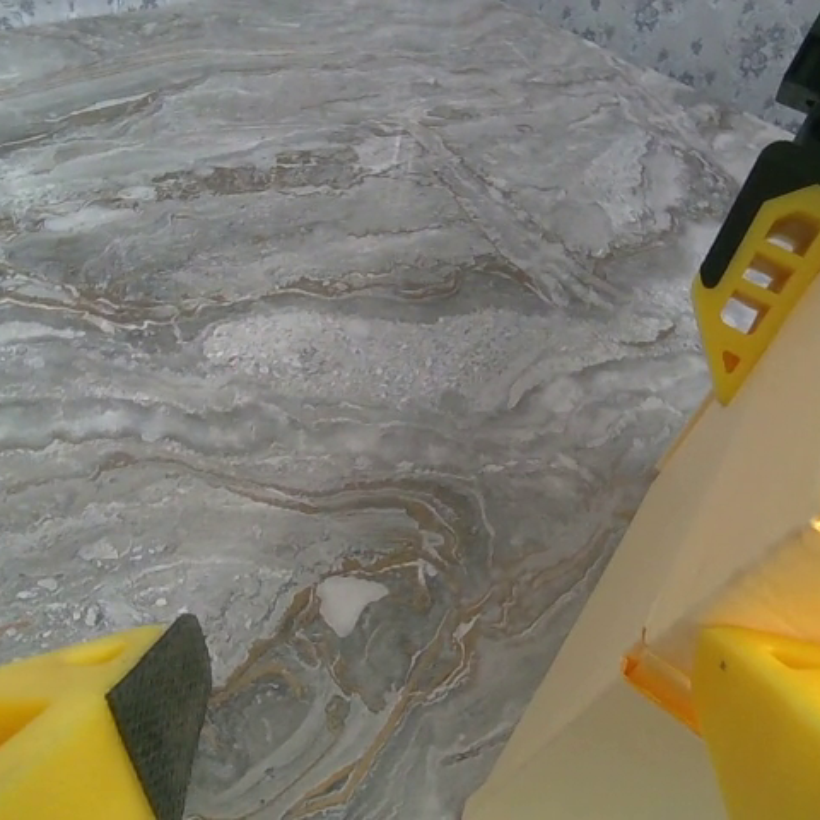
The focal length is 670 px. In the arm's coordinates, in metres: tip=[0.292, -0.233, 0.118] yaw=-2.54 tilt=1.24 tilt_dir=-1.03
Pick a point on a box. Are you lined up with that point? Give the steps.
Box: at (737, 513)
Spot straight below the gripper: below the picture
Offset right in the picture ≈ 0.041 m
Offset up in the picture ≈ 0.019 m
Picture right, in the arm's axes = (cos(yaw), sin(yaw)) = (cos(-2.54), sin(-2.54)) = (-0.824, -0.566)
Picture up, in the arm's axes = (-sin(yaw), cos(yaw)) = (0.566, -0.824)
Move = offset right × picture right + offset up × picture up = 0.041 × (-0.824, -0.566) + 0.019 × (0.566, -0.824) = (-0.023, -0.039) m
New position = tip + move = (0.292, -0.233) + (-0.023, -0.039) = (0.269, -0.272) m
Distance to move = √((-0.023)² + (-0.039)²) = 0.045 m
Lined up (within 0.02 m)? 0.045 ≥ 0.02, so no
